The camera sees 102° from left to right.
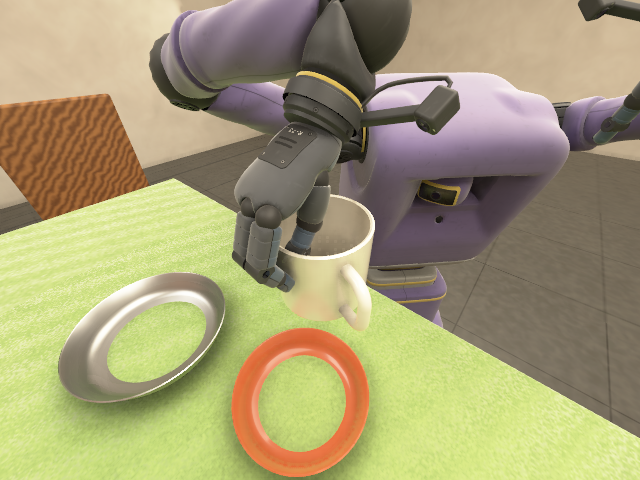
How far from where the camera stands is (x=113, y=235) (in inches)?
24.96

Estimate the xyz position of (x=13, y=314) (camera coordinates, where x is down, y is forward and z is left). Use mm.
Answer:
(130, 450, 536)

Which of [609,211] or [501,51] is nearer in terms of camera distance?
[609,211]

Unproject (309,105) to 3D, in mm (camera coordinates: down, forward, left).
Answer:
(-94, 180, 7)

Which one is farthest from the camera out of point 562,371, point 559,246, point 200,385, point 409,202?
point 559,246

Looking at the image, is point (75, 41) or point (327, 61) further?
point (75, 41)

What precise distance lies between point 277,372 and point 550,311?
168.8 cm

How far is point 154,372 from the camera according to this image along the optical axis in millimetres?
370

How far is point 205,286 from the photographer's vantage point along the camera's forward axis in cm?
47.0

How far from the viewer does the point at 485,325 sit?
133.7 centimetres

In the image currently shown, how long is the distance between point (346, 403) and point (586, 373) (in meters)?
1.452

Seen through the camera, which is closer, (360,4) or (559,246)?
(360,4)

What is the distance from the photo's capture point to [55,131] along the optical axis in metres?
1.122

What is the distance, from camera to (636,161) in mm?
3151

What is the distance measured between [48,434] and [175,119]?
11.540 ft

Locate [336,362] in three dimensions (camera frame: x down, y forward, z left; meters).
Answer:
(0.180, 0.378, -0.024)

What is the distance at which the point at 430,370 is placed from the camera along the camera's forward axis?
371mm

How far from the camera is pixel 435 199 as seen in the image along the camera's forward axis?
0.558 m

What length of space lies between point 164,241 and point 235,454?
1.590 feet

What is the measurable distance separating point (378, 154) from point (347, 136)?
316 millimetres

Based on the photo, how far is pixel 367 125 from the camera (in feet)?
0.666

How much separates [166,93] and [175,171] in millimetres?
3026

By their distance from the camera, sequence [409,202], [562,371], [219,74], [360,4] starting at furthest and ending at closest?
[562,371] > [409,202] > [219,74] > [360,4]
